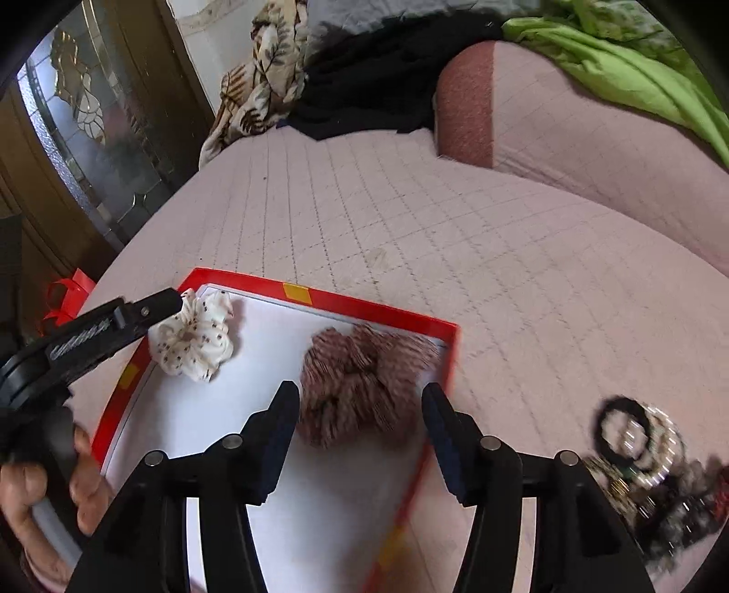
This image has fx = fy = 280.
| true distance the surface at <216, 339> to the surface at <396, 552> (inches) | 7.8 |
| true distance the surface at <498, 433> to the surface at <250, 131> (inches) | 28.1 |
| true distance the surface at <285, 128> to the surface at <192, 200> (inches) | 10.2 |
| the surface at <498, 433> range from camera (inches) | 6.1 |
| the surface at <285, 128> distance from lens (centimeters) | 50.9 |
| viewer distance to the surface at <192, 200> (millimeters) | 440 |
